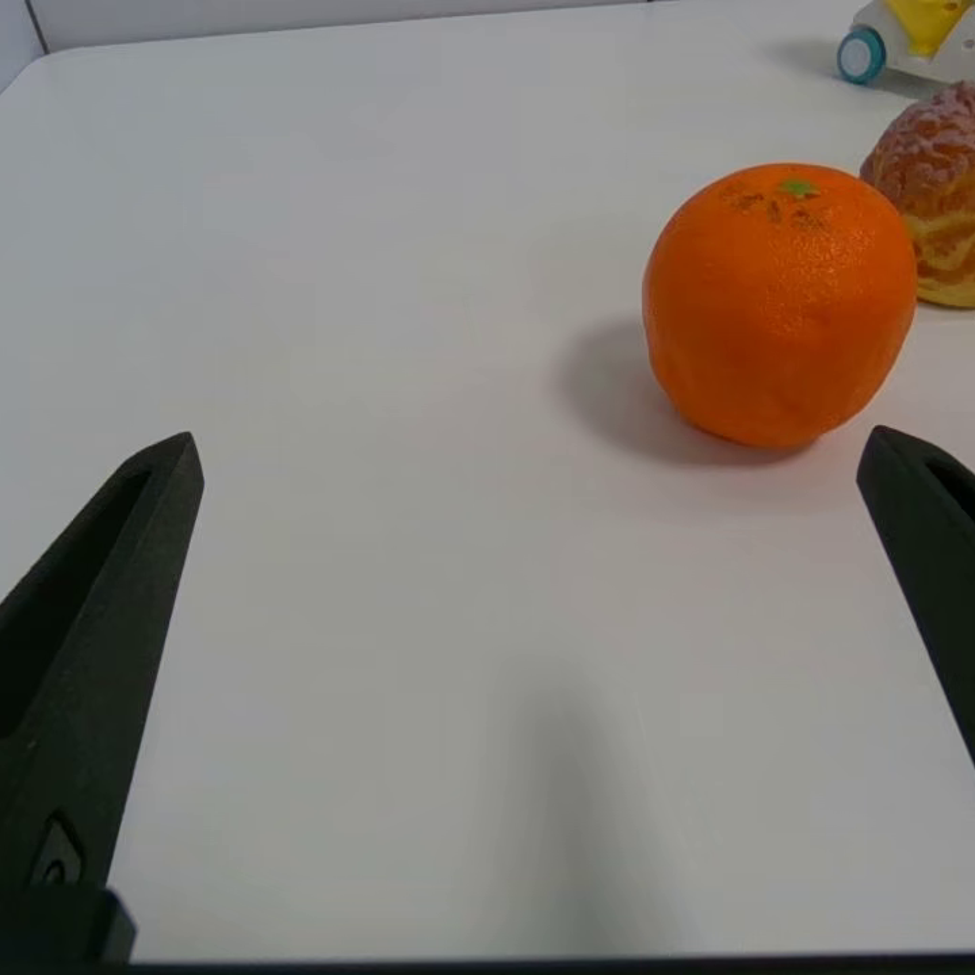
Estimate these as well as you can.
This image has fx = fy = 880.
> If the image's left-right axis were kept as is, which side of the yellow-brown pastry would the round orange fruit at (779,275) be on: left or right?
left
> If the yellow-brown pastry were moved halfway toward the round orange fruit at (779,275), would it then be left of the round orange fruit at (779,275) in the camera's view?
no
